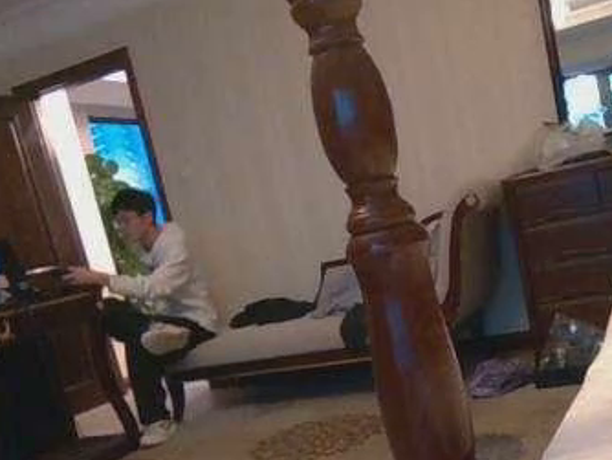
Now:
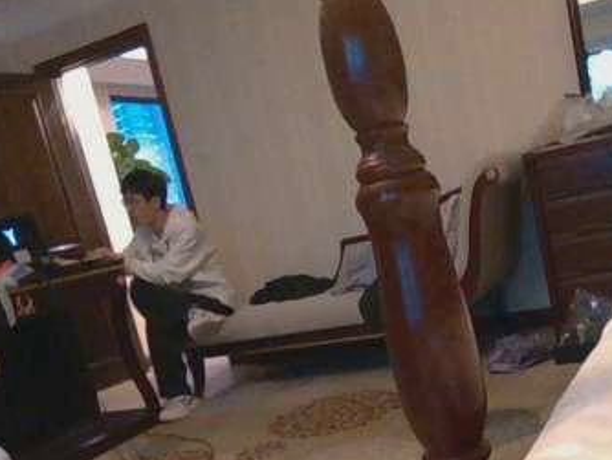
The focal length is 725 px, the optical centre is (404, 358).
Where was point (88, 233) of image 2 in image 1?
[65, 253]
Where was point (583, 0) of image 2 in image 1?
[559, 28]
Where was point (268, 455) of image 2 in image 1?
out of view
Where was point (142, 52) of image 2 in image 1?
[122, 74]
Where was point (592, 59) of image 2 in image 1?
[568, 83]
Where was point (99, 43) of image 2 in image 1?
[79, 66]
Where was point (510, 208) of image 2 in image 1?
[490, 233]
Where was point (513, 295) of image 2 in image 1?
[493, 319]
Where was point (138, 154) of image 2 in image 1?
[116, 175]
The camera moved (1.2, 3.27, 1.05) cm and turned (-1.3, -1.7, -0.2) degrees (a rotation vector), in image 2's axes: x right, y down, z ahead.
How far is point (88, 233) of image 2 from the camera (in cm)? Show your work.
Same point in image 1: (65, 253)
Lens distortion: small
Without the rotation = (65, 253) rotated by (1.3, 1.7, 0.2) degrees = (90, 237)
Parallax in y = 237 − 233 = 4 px, too small to triangulate
Depth ≈ 470.3 cm
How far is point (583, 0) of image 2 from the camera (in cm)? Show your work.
Same point in image 1: (559, 28)
Lens distortion: small
Without the rotation = (559, 28) rotated by (1.3, 1.7, 0.2) degrees = (585, 6)
Parallax in y = 6 − 0 = 6 px, too small to triangulate
Depth ≈ 330.5 cm
